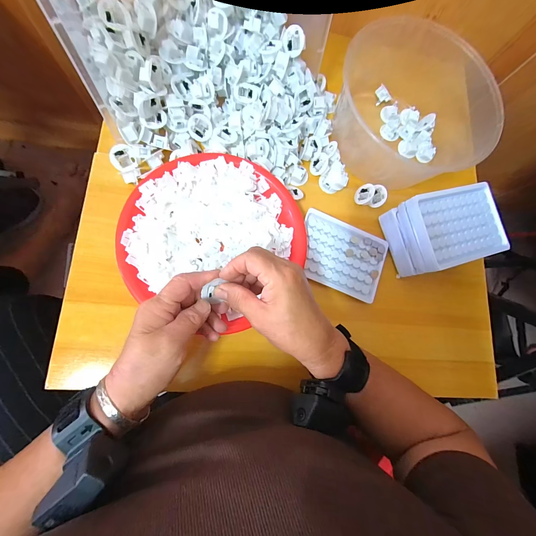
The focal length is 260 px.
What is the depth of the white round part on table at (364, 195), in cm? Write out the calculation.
Endpoints: (365, 184), (365, 205)
True size ~ 3.2 cm
Size in pixels = 205 - 184 = 21 px
Distance from the camera = focal length * true size / size in pixels = 260 * 3.2 / 21 = 39.6 cm
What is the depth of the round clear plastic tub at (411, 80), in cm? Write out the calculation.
Endpoints: (405, 16), (405, 188)
True size ~ 26.2 cm
Size in pixels = 188 - 16 = 172 px
Distance from the camera = focal length * true size / size in pixels = 260 * 26.2 / 172 = 39.6 cm
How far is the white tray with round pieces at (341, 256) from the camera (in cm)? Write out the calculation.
Endpoints: (304, 221), (386, 256)
True size ~ 12.7 cm
Size in pixels = sqrt((386 - 304)**2 + (256 - 221)**2) = 89 px
Distance from the camera = focal length * true size / size in pixels = 260 * 12.7 / 89 = 37.1 cm
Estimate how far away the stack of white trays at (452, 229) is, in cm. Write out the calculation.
Endpoints: (388, 247), (499, 214)
True size ~ 16.3 cm
Size in pixels = sqrt((499 - 388)**2 + (247 - 214)**2) = 116 px
Distance from the camera = focal length * true size / size in pixels = 260 * 16.3 / 116 = 36.5 cm
